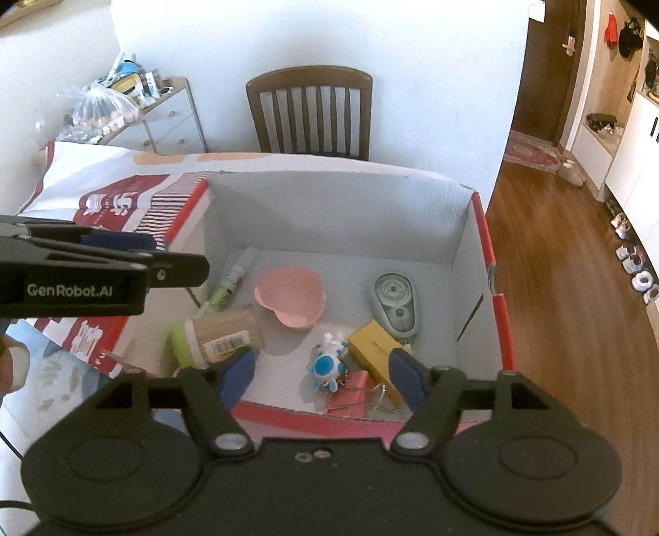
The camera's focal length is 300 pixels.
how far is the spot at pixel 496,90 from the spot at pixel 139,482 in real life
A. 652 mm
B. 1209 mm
B
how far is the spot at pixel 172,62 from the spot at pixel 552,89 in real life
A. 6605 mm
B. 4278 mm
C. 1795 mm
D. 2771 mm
D
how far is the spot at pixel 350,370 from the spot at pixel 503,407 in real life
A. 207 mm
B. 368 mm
A
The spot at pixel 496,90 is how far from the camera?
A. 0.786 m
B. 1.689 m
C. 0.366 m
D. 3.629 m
A
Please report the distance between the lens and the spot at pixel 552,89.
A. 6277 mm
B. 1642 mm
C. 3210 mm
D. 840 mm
B
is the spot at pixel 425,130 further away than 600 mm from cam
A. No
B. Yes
B
